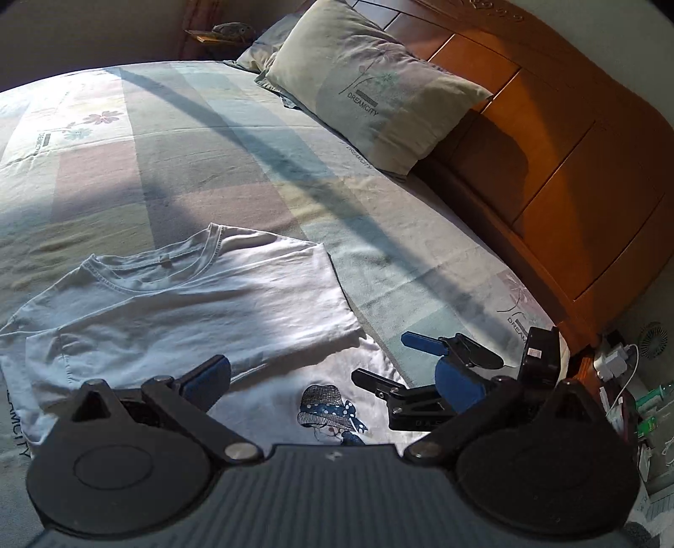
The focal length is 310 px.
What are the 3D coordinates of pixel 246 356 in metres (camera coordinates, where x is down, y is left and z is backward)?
(0.081, 0.100, -0.341)

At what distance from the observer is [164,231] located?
1.348ft

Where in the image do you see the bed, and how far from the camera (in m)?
[379, 235], 0.599 m

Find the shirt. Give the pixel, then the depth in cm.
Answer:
(202,312), 35.8 cm

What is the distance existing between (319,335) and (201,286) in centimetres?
16.4

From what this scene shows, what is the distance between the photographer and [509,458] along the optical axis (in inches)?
1.94

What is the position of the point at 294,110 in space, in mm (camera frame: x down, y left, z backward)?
(-563, 129, -899)

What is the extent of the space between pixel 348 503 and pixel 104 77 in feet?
4.394

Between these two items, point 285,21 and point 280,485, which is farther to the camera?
point 285,21

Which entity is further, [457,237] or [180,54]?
[180,54]

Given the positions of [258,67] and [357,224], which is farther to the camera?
[258,67]

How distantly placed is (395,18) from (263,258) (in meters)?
1.068

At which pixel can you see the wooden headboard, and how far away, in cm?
[590,168], 53.4 cm

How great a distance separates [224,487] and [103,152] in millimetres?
682

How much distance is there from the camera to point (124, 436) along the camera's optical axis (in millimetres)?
54

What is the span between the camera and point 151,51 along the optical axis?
1.373 metres

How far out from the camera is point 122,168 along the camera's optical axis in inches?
18.01

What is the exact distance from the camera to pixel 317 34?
2.378 ft

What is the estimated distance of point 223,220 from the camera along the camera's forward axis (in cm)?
46.7

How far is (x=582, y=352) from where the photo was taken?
0.622m
